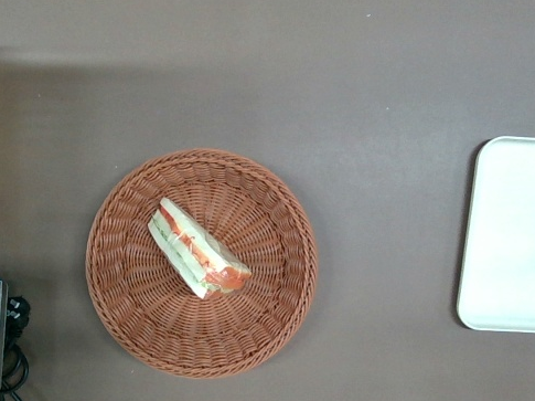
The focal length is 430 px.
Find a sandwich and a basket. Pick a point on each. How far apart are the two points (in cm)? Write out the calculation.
Sandwich: pixel (199, 249), depth ~ 48.6 cm
Basket: pixel (122, 307), depth ~ 57.4 cm
Difference across the image ~ 13.3 cm
Depth difference = 57.4 - 48.6 = 8.8 cm
Total distance = sqrt(difference across the image**2 + depth difference**2) = sqrt(13.3**2 + 8.8**2) = 15.9 cm
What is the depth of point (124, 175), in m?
0.58
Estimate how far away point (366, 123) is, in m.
0.57
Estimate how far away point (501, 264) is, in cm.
59.1
